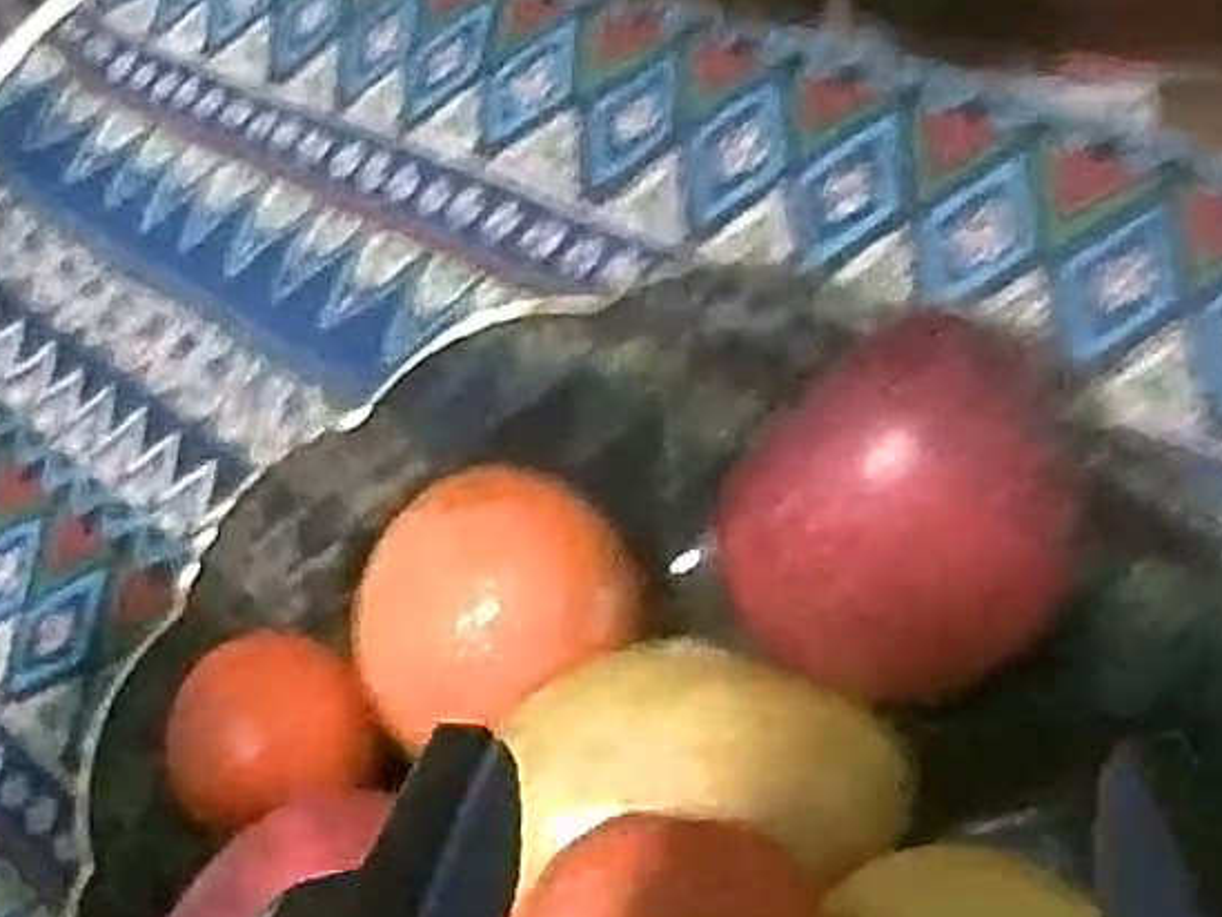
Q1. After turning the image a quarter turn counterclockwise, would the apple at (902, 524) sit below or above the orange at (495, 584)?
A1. above

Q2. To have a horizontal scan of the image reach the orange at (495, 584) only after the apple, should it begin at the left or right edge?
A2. right

